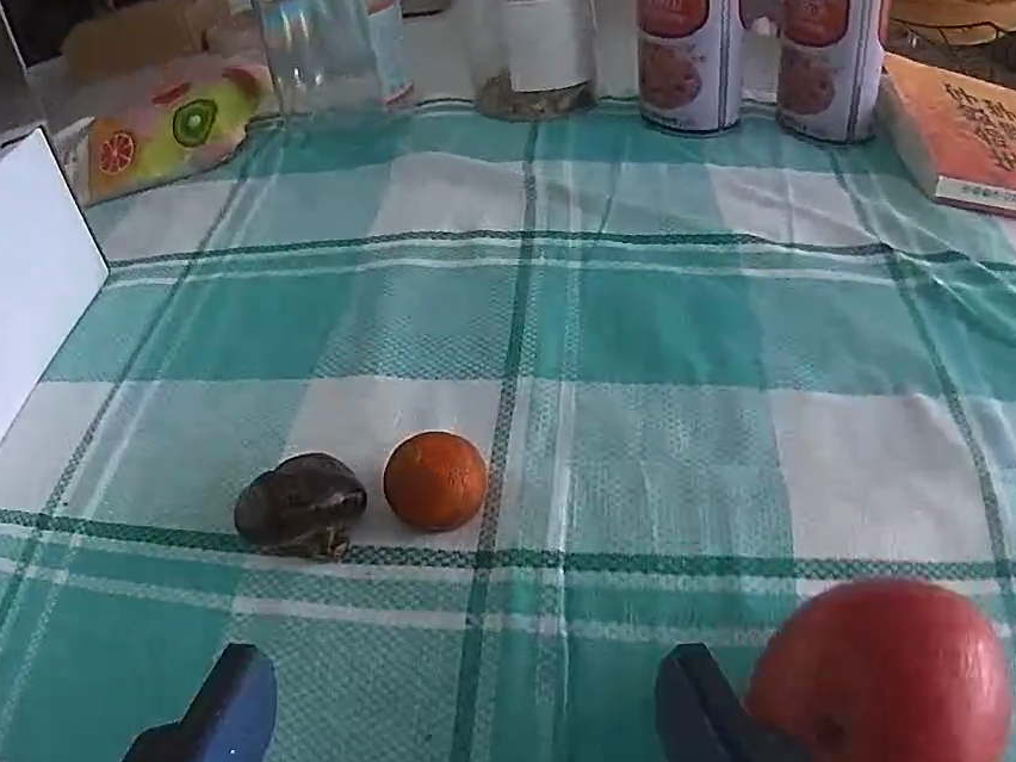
If this photo were flipped left to right, which half would the orange book appear in, left or right?
Answer: Left.
From the camera's view, which side of the orange book faces away from the small orange near [434, 478], right or left, so a sideways reach there won't hit the small orange near [434, 478]?
Answer: Right.
If the image's left-right axis were reversed, which side of the dark brown wrinkled fruit near [295, 510] would the red apple be on: right or left?
Answer: Left.
From the camera's view, which of the two is not the rightmost: the small orange near [434, 478] or the red apple?
Answer: The small orange.
After a horizontal flip of this frame, like a selfie preview, where would the dark brown wrinkled fruit near [295, 510] appear: left or right?
Answer: Right.
